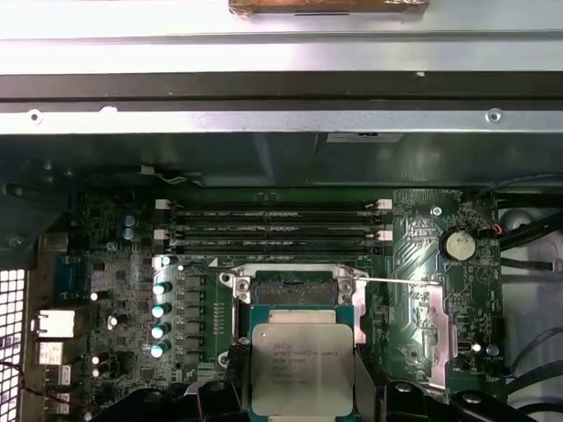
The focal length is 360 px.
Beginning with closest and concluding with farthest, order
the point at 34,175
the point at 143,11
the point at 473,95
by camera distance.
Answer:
the point at 473,95 < the point at 34,175 < the point at 143,11

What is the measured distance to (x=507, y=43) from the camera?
0.933ft

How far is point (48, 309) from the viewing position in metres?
0.222

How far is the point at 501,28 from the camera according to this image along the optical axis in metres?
0.286

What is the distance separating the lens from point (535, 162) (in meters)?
0.186

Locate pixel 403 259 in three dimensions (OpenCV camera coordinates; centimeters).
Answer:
(8.4, 3.4, 24.9)

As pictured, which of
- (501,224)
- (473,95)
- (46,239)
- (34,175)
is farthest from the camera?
(501,224)

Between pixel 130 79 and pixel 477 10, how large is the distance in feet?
0.967

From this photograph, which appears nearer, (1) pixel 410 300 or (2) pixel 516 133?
(2) pixel 516 133

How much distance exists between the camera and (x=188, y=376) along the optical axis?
24.3 cm

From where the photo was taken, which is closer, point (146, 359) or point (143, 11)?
point (146, 359)

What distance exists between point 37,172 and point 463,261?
0.264 meters

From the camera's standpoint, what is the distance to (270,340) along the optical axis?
15.2 centimetres

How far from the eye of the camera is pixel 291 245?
25.0cm

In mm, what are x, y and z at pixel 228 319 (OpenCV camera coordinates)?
(-36, 74, 247)

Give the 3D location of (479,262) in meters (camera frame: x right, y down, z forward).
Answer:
(0.137, 0.036, 0.249)

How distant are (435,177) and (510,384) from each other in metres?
0.135

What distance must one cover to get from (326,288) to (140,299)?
0.129m

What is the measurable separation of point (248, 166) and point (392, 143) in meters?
0.079

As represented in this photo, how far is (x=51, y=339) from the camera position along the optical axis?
22.3cm

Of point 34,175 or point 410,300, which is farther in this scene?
point 410,300

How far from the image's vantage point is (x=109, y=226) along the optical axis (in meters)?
0.256

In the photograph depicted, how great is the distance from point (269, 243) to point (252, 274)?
24 mm
